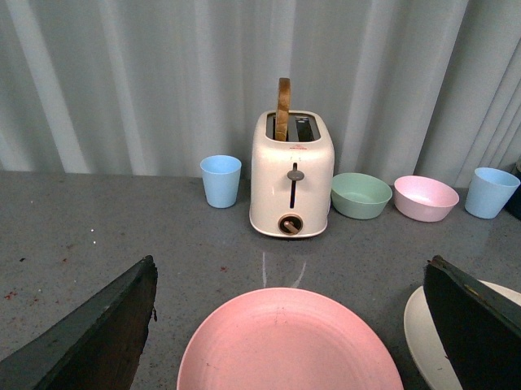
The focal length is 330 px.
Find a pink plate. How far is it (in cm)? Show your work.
Location: (281, 337)
Opposite edges: (191, 338), (378, 338)
Apparent size = 378 - 191 = 187 px
True size ≈ 21.4 cm
Depth = focal length * true size / apparent size = 330 * 21.4 / 187 = 37.8 cm
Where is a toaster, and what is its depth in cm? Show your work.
Location: (291, 168)
Opposite edges: (251, 171), (332, 176)
Apparent size = sqrt((332 - 251)^2 + (176 - 171)^2) = 81 px
True size ≈ 12.5 cm
Depth = focal length * true size / apparent size = 330 * 12.5 / 81 = 50.9 cm
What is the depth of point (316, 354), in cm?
38.1
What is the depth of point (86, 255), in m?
0.512
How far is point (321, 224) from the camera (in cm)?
54.8
